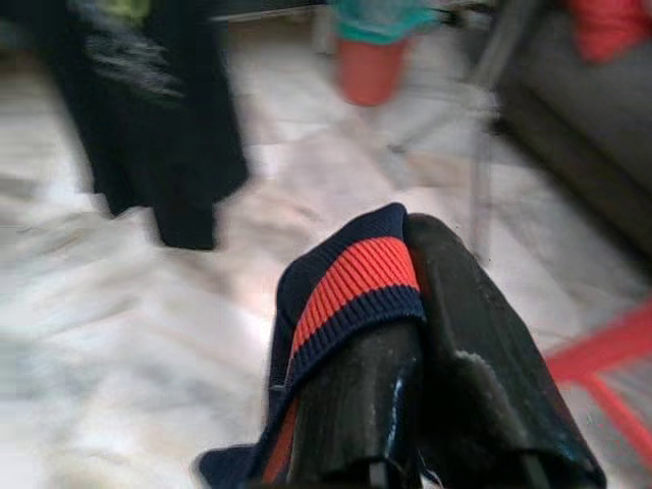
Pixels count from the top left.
- real distance the spot at pixel (153, 85) to the spot at pixel (108, 417): 581 millimeters.
- camera proximity the spot at pixel (382, 281) vs the spot at pixel (108, 417): The spot at pixel (382, 281).
- Distance (the spot at pixel (314, 200), the spot at pixel (49, 312)): 620 millimeters.
